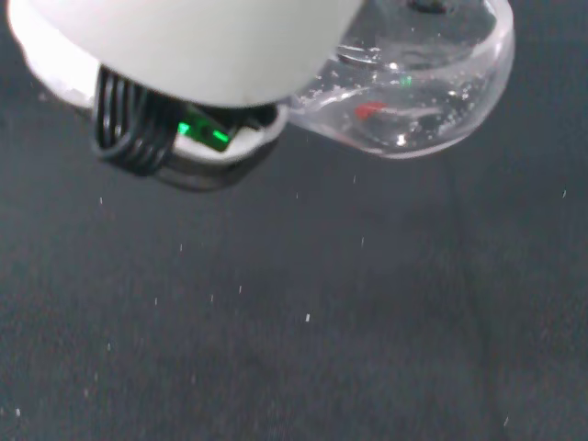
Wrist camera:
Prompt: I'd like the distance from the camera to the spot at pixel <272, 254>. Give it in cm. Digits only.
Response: 24.6

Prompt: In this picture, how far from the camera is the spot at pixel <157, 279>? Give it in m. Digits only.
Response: 0.234

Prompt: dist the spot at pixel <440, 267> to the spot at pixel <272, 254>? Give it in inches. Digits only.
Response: 2.8

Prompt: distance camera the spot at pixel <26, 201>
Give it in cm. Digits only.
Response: 28.2

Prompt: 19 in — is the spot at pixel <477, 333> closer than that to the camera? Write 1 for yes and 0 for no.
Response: 1

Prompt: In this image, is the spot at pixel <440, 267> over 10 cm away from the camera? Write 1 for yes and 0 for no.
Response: 1

